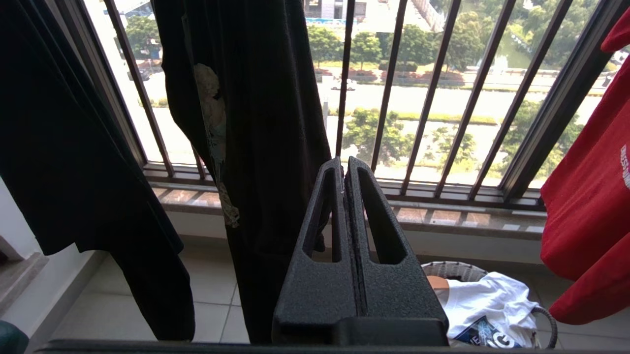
<question>From where this photo was taken, how far away is pixel (365, 98)?</question>
<answer>The camera is 40.9 inches from pixel (365, 98).</answer>
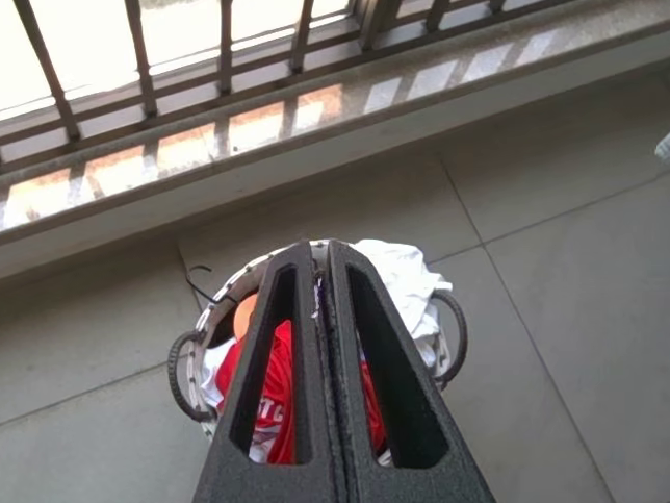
<question>From where this photo was taken, how far away is pixel (103, 144)?</question>
<answer>The camera is 44.1 inches from pixel (103, 144).</answer>
